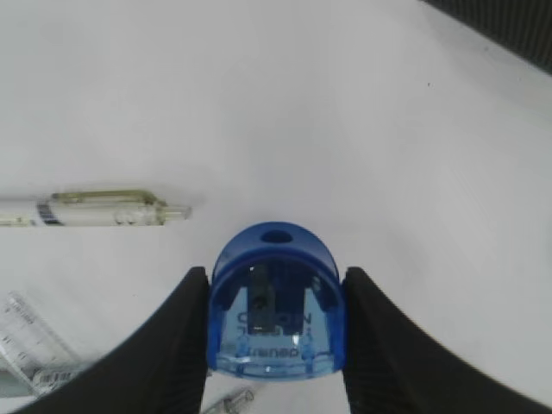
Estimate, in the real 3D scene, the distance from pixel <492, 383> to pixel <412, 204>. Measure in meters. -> roughly 0.134 m
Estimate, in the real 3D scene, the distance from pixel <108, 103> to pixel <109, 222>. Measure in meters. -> roughly 0.052 m
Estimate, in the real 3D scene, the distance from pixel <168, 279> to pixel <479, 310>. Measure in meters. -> roughly 0.150 m
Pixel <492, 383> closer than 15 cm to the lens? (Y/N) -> Y
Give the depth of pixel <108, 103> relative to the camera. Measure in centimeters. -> roughly 18.6 cm
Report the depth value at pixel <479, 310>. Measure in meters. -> roughly 0.206 m
